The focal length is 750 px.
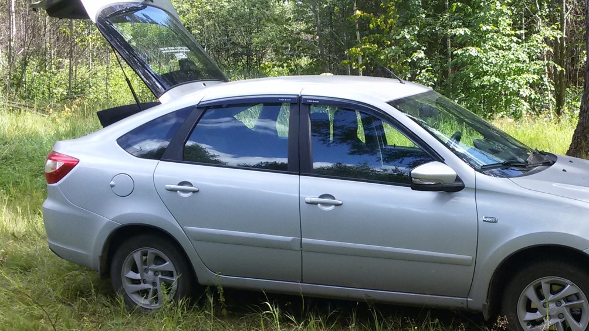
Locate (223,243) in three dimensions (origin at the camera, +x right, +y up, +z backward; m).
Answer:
(-0.47, -0.54, -5.16)

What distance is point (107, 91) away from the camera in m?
20.3

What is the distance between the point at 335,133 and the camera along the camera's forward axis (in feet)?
16.6

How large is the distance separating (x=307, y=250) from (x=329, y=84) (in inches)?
49.1

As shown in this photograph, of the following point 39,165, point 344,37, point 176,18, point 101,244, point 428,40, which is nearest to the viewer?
point 101,244

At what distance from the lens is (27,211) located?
8382 millimetres

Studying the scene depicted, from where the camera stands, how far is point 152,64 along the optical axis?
701 cm

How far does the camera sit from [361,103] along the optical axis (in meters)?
5.03

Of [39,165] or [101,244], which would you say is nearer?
[101,244]

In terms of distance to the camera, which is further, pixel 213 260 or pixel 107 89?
pixel 107 89

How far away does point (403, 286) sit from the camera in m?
4.73

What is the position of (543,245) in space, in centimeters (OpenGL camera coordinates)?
(150, -48, -434)

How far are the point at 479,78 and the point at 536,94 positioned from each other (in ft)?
3.80

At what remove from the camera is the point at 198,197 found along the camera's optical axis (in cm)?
518

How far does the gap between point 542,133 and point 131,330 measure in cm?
778

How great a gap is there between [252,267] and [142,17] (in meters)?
3.28

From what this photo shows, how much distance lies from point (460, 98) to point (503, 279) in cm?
1101

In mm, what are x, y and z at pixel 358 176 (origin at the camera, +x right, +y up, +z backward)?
(418, -69, -4852)

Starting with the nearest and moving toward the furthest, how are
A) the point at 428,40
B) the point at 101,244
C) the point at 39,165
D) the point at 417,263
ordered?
the point at 417,263 < the point at 101,244 < the point at 39,165 < the point at 428,40

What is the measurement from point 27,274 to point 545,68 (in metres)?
11.6

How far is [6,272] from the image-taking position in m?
6.55

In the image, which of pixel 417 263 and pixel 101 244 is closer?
pixel 417 263

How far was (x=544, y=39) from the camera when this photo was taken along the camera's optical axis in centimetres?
1720
